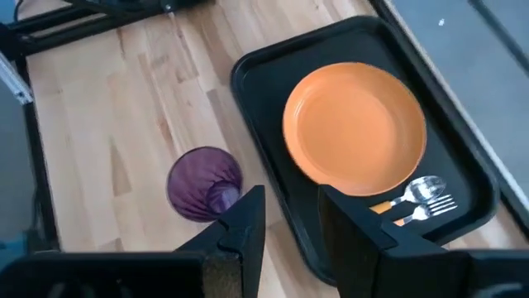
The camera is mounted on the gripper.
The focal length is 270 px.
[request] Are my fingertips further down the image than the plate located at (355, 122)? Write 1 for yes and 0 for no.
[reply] 1
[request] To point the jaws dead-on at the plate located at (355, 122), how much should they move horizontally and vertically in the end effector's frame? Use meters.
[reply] right 0.150 meters; down 0.074 meters
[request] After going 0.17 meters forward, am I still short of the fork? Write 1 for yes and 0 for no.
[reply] 1
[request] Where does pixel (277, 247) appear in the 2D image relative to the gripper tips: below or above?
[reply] below
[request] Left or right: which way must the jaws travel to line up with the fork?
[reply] right
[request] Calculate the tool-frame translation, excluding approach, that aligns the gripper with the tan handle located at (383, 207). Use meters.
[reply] right 0.181 meters; down 0.194 meters
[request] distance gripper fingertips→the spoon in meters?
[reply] 0.438 meters
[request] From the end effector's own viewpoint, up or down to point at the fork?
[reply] down
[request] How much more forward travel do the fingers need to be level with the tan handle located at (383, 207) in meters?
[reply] 0.294 meters
